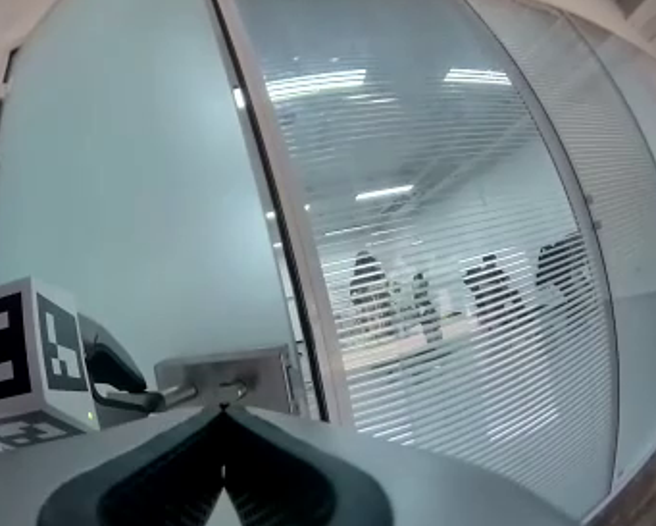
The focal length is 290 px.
<question>Range to the spot at (114, 10)? (Unit: meters)</question>
<answer>roughly 0.715 m</answer>
<question>Range to the spot at (381, 276)? (Unit: meters)</question>
<answer>roughly 0.732 m</answer>
<question>Range to the spot at (108, 87)? (Unit: meters)</question>
<answer>roughly 0.650 m</answer>
<question>Range to the spot at (277, 37)? (Unit: meters)</question>
<answer>roughly 0.809 m</answer>
<question>Range to the spot at (162, 14)? (Unit: meters)</question>
<answer>roughly 0.756 m</answer>
<question>Range to the spot at (304, 72)? (Unit: meters)</question>
<answer>roughly 0.799 m</answer>
<question>Distance of the spot at (443, 422) from the lens? (Unit: meters)</question>
<answer>roughly 0.711 m</answer>
<question>Kindly provide the distance between the spot at (108, 87) and the spot at (443, 422). (Unit: meters)</question>
<answer>roughly 1.364 m</answer>
